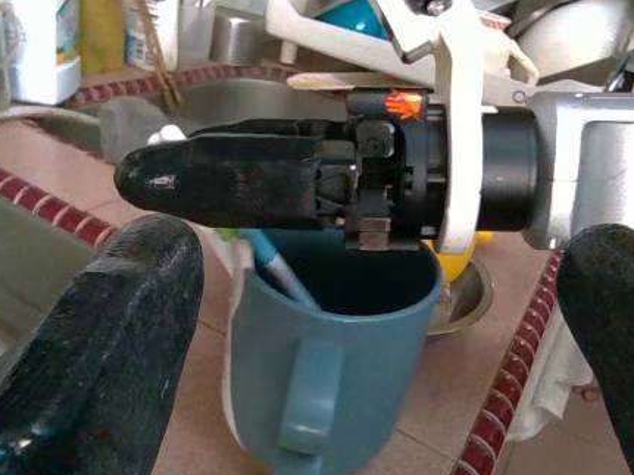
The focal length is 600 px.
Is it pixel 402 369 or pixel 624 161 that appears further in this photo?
pixel 402 369

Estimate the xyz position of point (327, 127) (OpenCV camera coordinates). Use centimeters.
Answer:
(0.4, -3.9, 20.8)

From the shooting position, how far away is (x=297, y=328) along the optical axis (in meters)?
0.200

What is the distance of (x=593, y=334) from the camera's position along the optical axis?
0.089 meters

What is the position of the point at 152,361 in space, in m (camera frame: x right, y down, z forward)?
(-0.021, 0.016, 0.079)

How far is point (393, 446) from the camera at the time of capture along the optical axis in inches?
10.71

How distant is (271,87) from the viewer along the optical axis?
2.658 ft

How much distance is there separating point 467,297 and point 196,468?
18.8 cm

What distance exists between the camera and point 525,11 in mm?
741

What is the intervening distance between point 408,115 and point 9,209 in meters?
0.333

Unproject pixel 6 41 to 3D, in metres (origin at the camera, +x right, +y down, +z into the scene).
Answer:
(-0.258, -0.163, 0.492)

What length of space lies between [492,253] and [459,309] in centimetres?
11.9

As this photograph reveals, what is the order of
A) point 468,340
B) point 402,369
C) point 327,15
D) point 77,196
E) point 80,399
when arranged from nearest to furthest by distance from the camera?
point 80,399, point 402,369, point 468,340, point 77,196, point 327,15

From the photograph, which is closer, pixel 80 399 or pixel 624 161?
pixel 80 399

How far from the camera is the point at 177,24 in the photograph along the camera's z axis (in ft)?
2.283

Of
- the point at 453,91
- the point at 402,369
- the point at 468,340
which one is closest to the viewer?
the point at 453,91

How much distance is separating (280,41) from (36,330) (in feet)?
2.753

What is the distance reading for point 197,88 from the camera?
747mm

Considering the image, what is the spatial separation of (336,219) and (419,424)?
143 mm

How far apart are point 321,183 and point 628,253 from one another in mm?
110

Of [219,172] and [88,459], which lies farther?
[219,172]

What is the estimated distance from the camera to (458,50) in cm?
17.9

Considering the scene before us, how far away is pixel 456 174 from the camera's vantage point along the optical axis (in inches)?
7.23
